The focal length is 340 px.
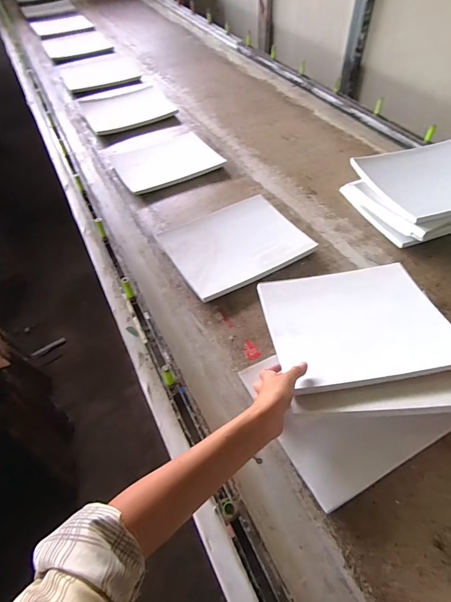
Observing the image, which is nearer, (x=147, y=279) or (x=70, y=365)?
(x=147, y=279)

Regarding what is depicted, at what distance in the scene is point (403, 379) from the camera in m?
0.462

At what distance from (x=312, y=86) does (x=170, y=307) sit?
101.2cm

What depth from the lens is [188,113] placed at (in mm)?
1133

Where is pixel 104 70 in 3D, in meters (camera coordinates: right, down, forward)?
(-0.499, -0.949, 1.400)

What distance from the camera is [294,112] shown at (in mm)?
1118

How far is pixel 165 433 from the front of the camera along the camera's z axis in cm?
49.9

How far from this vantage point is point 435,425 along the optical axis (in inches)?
18.64

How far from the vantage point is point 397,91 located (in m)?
1.317

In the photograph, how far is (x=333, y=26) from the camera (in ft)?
4.952

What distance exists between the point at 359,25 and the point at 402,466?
1.581 meters

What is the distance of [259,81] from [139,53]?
62.8cm

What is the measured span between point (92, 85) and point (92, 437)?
1.438m

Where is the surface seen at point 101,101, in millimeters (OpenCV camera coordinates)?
(-450, -722, 1228)

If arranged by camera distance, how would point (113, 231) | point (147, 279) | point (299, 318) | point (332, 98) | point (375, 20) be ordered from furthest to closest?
1. point (375, 20)
2. point (332, 98)
3. point (113, 231)
4. point (147, 279)
5. point (299, 318)

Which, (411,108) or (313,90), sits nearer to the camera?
(313,90)

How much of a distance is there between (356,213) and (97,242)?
1.919 feet

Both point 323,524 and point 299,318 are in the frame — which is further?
point 299,318

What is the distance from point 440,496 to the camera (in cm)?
43.5

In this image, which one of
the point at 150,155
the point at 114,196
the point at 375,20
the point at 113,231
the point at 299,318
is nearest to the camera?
the point at 299,318

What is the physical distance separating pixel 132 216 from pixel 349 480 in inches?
27.31

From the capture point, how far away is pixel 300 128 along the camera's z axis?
1049 millimetres

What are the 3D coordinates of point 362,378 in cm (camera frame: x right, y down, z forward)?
(18.9, 10.6, 46.7)
